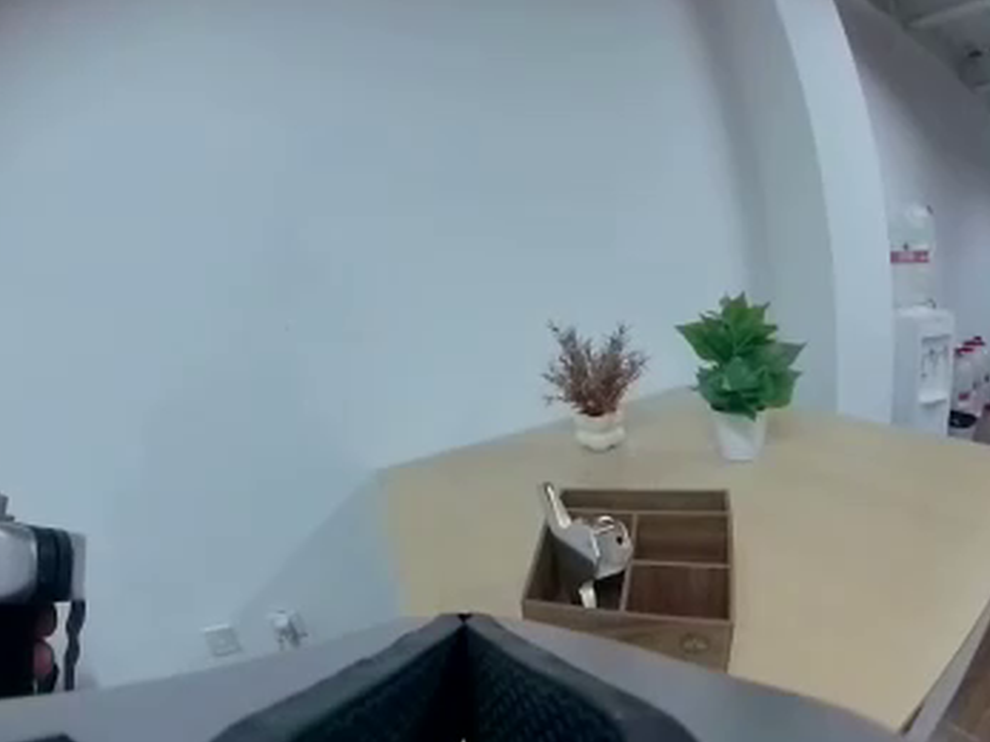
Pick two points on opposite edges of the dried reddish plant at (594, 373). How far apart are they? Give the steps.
Real size: about 15.0 cm
Opposite edges: (593, 415), (595, 344)
Apparent size = sqrt((595 - 593)^2 + (415 - 344)^2) = 71 px
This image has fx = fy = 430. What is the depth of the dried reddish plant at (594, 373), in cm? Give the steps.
Depth = focal length * real size / apparent size = 430 * 15.0 / 71 = 90.8 cm
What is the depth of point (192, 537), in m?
0.944
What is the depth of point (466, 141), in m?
0.991
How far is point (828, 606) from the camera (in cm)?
34.5
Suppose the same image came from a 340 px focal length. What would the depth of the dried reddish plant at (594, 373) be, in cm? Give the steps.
Depth = focal length * real size / apparent size = 340 * 15.0 / 71 = 71.8 cm
